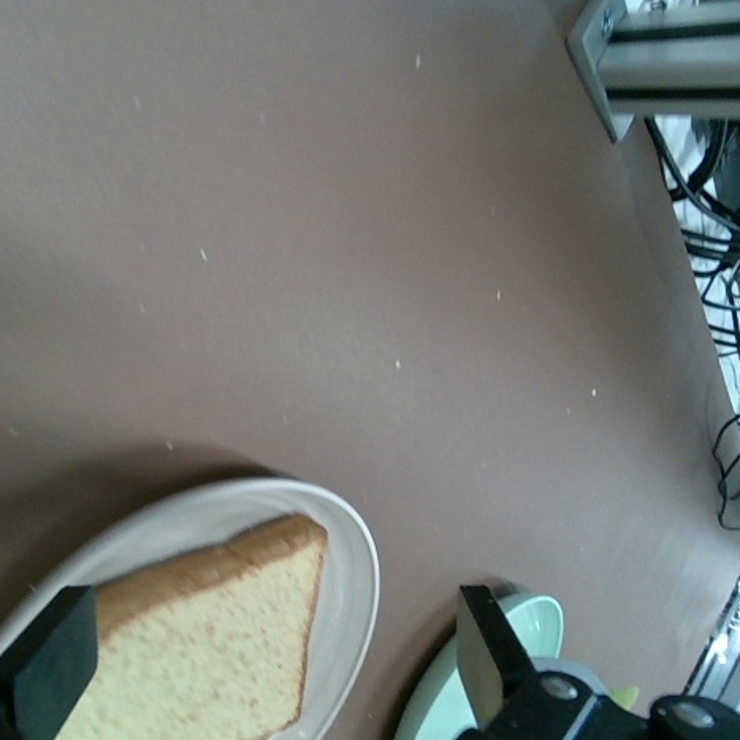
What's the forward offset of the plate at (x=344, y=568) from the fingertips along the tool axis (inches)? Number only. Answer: 5.2
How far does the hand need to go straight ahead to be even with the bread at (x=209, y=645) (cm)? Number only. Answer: 6.7
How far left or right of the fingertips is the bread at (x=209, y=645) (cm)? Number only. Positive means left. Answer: +3.1
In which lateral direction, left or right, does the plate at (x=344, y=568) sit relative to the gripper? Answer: right
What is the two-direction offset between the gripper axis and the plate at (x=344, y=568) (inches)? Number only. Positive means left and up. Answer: -0.9, -1.9
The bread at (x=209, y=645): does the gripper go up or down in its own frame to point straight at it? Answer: down
